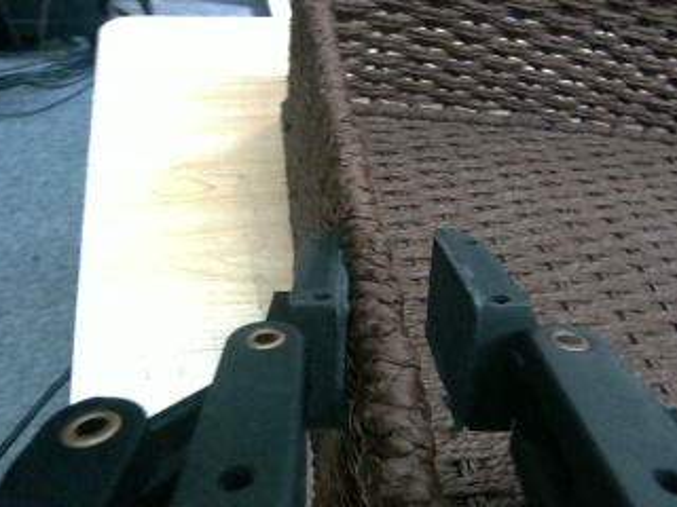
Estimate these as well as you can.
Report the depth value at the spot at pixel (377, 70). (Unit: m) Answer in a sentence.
Relative to the camera, the spot at pixel (377, 70) sits at a depth of 0.266 m.
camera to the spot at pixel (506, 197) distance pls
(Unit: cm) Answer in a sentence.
The range from the camera to the spot at pixel (506, 197) is 25.4 cm.
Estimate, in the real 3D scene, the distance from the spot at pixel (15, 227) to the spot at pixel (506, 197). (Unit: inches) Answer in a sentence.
The segment joining the spot at pixel (15, 227) and the spot at pixel (506, 197) has a length of 42.7 in.
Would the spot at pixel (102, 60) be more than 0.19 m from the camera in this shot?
yes
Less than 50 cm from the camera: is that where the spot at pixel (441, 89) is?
yes
